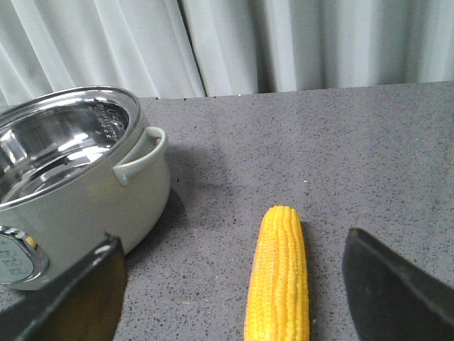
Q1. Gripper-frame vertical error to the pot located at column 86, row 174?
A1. Down by 5.2 centimeters.

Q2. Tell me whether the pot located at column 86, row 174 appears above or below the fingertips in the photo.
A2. Above.

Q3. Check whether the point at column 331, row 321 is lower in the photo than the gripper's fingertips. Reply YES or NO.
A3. YES.

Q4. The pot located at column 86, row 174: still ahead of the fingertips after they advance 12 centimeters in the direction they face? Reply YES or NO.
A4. YES.

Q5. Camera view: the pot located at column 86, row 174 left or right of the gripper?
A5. left

